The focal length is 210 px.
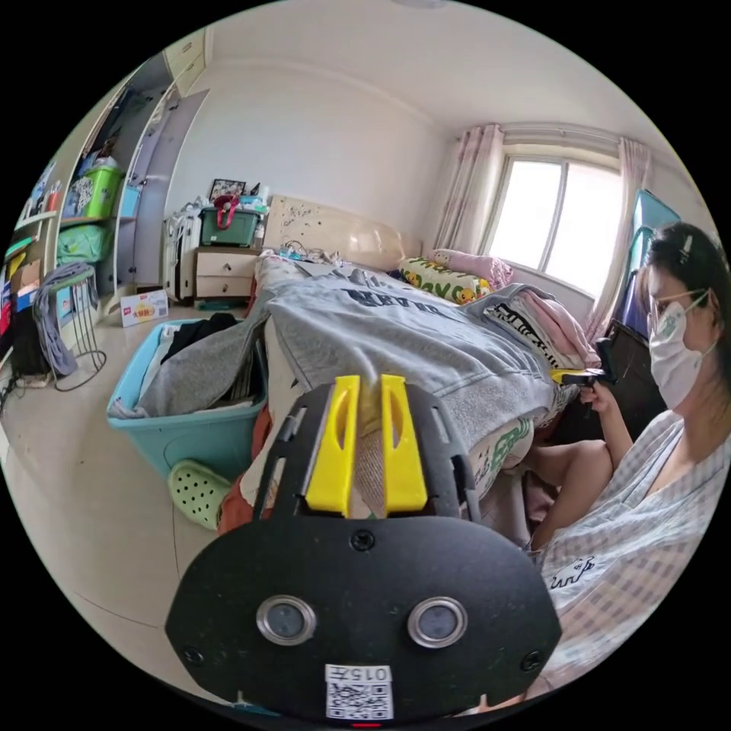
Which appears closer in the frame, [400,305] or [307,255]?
[400,305]

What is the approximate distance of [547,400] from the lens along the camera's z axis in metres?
0.64

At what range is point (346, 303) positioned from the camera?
678mm

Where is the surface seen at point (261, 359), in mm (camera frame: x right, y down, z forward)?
(-396, -50, 746)

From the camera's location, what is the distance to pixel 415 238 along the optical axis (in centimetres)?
412.6

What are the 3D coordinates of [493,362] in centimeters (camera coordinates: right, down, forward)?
(28.7, -2.2, 43.6)

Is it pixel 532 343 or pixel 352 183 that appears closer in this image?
pixel 532 343

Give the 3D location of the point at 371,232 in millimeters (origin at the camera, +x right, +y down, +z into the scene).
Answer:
(79, -2735, 3680)

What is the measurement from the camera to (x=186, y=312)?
2.15 metres

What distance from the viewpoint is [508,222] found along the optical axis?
9.212ft

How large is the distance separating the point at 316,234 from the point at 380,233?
1324 millimetres

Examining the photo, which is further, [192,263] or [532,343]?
[192,263]

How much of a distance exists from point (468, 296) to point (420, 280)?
2.819ft

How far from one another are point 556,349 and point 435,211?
4396mm

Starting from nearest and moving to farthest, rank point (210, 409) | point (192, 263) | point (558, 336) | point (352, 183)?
point (210, 409)
point (558, 336)
point (192, 263)
point (352, 183)

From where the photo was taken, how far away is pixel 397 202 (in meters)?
3.53

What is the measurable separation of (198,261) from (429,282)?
10.555ft

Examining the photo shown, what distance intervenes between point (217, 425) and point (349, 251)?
3.94m

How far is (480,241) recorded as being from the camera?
3.24 metres

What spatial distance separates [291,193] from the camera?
2719mm

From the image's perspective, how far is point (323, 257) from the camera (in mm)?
2882

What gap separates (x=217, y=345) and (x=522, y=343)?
4.862 ft

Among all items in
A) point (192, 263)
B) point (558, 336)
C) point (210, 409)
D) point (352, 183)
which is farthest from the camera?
point (352, 183)
